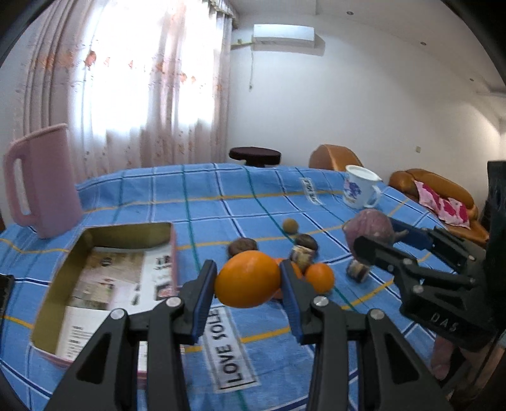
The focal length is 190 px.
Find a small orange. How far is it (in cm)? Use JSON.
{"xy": [248, 279], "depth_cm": 10.0}
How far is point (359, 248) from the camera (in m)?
0.13
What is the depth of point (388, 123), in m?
1.91
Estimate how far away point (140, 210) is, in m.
0.36
